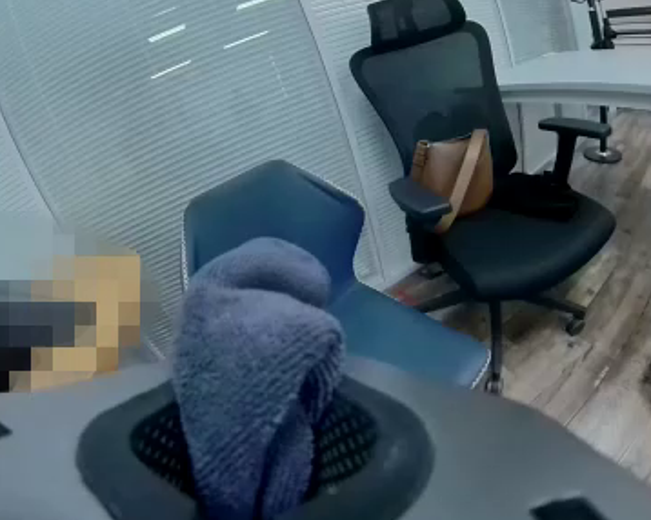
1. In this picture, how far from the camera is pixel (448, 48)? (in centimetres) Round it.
Estimated at 73 centimetres.
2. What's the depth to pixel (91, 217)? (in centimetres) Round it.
The camera is 67 centimetres from pixel (91, 217).
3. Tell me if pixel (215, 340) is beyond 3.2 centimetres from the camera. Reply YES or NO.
YES.
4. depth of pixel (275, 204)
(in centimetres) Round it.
Estimated at 59 centimetres.
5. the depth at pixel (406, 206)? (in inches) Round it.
Roughly 24 inches from the viewpoint.
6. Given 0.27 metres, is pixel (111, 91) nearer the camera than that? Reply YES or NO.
NO.
